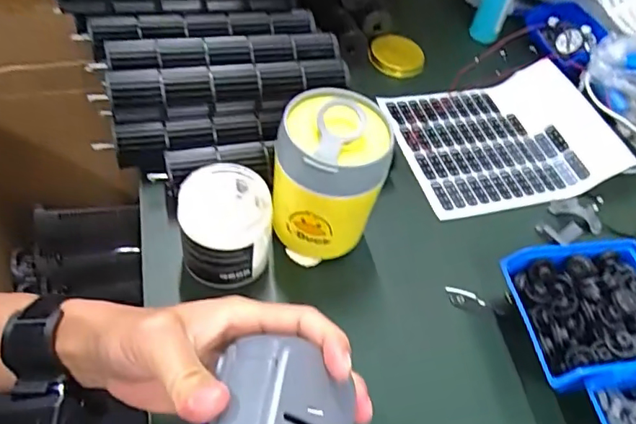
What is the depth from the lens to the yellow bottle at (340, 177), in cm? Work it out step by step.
Edges: (326, 87), (315, 266)
Physical size across the view ~ 15.6 cm
Size in pixels = sqrt((326 - 315)**2 + (266 - 87)**2) = 179 px
Focal length ~ 530 px
Distance = focal length * physical size / size in pixels = 530 * 15.6 / 179 = 46.2 cm
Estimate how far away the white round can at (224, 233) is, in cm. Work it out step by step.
Edges: (224, 162), (224, 289)
Physical size across the view ~ 10.7 cm
Size in pixels = 289 - 162 = 127 px
Distance = focal length * physical size / size in pixels = 530 * 10.7 / 127 = 44.7 cm
